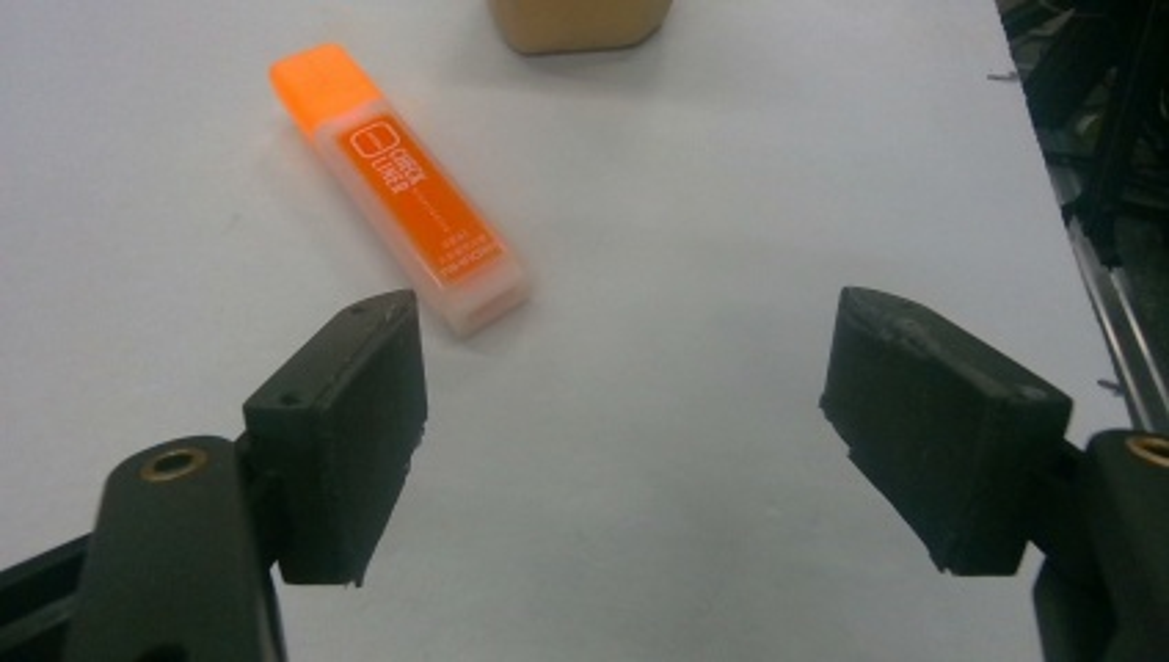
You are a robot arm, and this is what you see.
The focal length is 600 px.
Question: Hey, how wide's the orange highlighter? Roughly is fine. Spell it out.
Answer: two centimetres

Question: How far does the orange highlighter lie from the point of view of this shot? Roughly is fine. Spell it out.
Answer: fifteen centimetres

